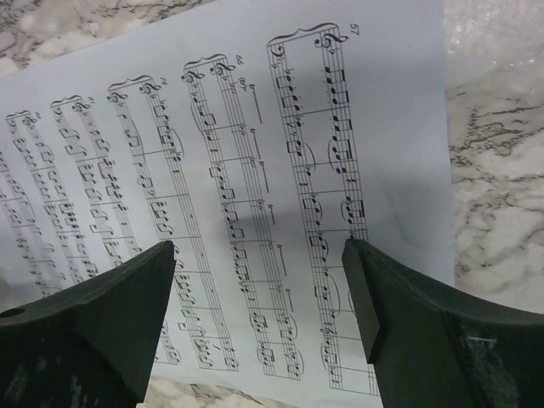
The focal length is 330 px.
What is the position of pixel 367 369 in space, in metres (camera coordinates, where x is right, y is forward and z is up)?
(0.049, 0.173, -0.085)

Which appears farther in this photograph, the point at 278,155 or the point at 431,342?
the point at 278,155

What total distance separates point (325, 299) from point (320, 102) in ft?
0.311

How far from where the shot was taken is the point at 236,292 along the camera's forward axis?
0.184 m

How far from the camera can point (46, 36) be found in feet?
0.548

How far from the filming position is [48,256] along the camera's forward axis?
0.750ft

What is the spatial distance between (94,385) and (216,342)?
0.127 m

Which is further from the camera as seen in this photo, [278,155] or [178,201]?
[178,201]

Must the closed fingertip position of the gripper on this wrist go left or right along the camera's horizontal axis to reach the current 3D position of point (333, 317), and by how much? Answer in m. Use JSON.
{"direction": "right", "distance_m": 0.036}

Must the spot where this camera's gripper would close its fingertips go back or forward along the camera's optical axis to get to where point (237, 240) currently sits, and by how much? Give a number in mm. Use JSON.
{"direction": "forward", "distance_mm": 23}

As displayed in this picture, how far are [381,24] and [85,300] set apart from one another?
0.424ft

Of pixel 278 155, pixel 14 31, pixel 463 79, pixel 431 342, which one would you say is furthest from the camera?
pixel 14 31

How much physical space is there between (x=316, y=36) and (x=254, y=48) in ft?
0.085

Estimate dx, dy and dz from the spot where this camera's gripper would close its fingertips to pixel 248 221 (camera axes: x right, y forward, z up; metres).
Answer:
(-0.007, 0.017, 0.012)

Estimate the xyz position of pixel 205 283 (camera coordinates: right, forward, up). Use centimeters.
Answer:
(-3.9, 18.9, -4.4)

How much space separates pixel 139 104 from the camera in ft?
0.535

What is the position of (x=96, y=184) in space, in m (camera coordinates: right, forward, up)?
(-0.103, 0.191, 0.013)

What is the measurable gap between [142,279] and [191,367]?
13.4 cm

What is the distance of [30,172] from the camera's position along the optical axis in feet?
0.675

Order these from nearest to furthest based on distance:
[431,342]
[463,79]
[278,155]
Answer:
[431,342] → [463,79] → [278,155]

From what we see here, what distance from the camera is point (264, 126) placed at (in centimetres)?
14.6

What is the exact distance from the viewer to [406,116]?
0.127 m

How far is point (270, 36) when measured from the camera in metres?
0.133

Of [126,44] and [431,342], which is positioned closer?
[431,342]

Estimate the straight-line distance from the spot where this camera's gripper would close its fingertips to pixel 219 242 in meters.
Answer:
0.036

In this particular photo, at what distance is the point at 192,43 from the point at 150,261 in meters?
0.094

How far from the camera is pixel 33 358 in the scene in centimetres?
6.3
